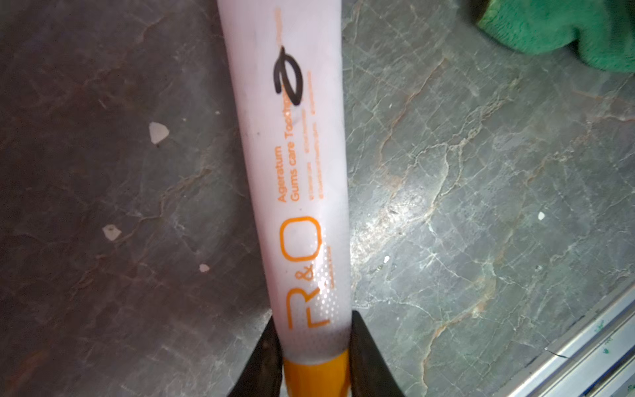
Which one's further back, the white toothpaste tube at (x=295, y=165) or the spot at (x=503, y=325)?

The spot at (x=503, y=325).

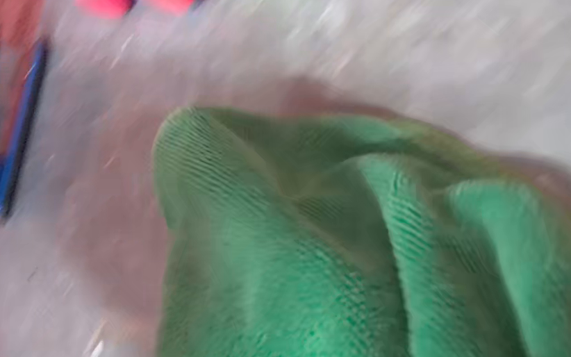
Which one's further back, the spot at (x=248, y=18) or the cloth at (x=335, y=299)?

The spot at (x=248, y=18).

